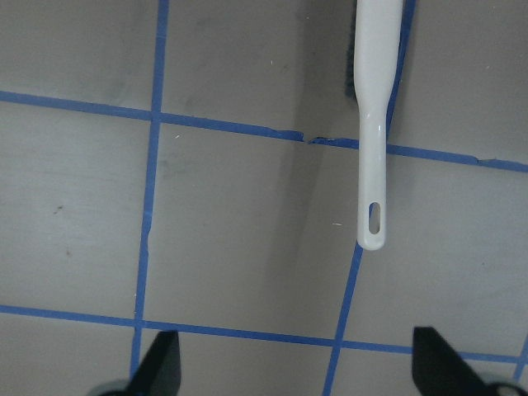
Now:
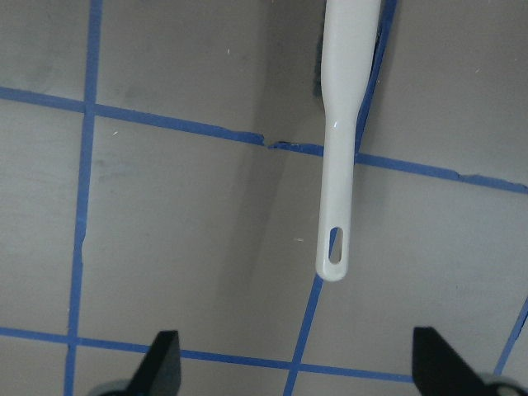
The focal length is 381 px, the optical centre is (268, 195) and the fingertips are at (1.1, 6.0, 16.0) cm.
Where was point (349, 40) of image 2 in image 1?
[377, 45]
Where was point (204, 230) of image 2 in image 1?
[253, 219]
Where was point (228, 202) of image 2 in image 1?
[273, 193]
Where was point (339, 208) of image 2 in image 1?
[376, 186]
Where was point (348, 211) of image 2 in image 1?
[383, 189]
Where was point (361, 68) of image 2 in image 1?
[388, 67]
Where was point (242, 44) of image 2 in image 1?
[282, 55]
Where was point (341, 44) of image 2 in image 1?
[371, 48]
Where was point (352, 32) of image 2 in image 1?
[380, 38]
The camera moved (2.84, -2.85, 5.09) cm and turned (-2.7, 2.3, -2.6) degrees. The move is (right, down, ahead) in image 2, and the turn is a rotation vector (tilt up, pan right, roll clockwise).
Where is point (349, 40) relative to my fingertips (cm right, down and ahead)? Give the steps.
In image 1: (377, 45)
Lens distortion: small
With the camera's turn undone = (377, 45) rotated by (2.7, -2.3, 2.6) degrees = (370, 31)
Disparity in x = 370 − 349 = 21 px
Pixels from centre = 370 − 268 = 102 px
Depth = (focal length × move right − pixels from centre × move ahead) ÷ disparity = (381 × 2.84 − 102 × 5.09) ÷ 21 = (1082.04 − 519.18) ÷ 21 = 562.86 ÷ 21 = 26.8 cm
Right of the camera = (x − centre x) × depth ÷ focal length = (349 − 268) × 26.8 ÷ 381 = 5.7 cm
Down from the camera = (y − centre y) × depth ÷ focal length = (40 − 195) × 26.8 ÷ 381 = -10.9 cm
Offset = (right, down, depth) − fingertips = (5.7, -10.9, 26.8) − (1.1, 6.0, 16.0) = (4.6, -16.9, 10.8) cm
Would closing now pinch that exact spot? no
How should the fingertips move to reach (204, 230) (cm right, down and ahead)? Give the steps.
In image 1: (253, 219)
Lens distortion: small
With the camera's turn undone = (253, 219) rotated by (2.7, -2.3, 2.6) degrees = (237, 200)
Disparity in x = 237 − 204 = 33 px
Pixels from centre = 237 − 268 = -31 px
Depth = (focal length × move right − pixels from centre × move ahead) ÷ disparity = (381 × 2.84 − (-31) × 5.09) ÷ 33 = (1082.04 − (-157.79)) ÷ 33 = 1239.83 ÷ 33 = 37.6 cm
Right of the camera = (x − centre x) × depth ÷ focal length = (204 − 268) × 37.6 ÷ 381 = -6.3 cm
Down from the camera = (y − centre y) × depth ÷ focal length = (230 − 195) × 37.6 ÷ 381 = 3.5 cm
Offset = (right, down, depth) − fingertips = (-6.3, 3.5, 37.6) − (1.1, 6.0, 16.0) = (-7.4, -2.5, 21.6) cm
Would closing now pinch that exact spot? no
